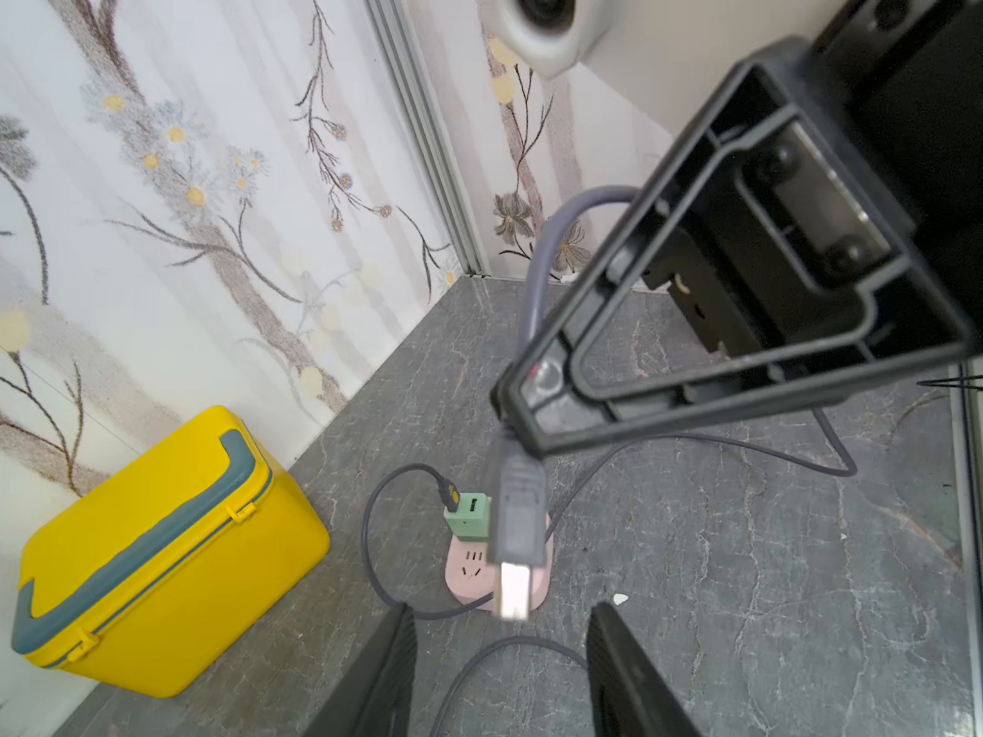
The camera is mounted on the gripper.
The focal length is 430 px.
Do I correct left or right to get aligned with the pink power strip near (466, 570)?

left

Estimate depth: the green charger near (469, 516). In cm, please. Number only.

39.6

Compute the lateral displacement of the green charger near (469, 516) from the center of the fingertips. In cm, please.

left: 2.1

Compute the depth of the pink power strip near (466, 570) in camera coordinates. In cm, please. Number only.

40.5

